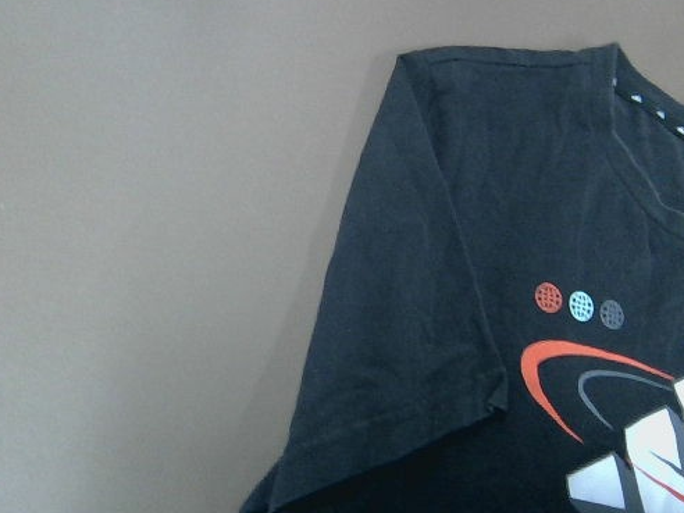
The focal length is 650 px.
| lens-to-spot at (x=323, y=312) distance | 31.1cm |
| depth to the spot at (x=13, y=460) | 25.8cm |
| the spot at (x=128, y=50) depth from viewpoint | 31.4cm |
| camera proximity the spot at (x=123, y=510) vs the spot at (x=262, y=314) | the spot at (x=123, y=510) |
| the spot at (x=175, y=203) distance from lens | 30.5cm |
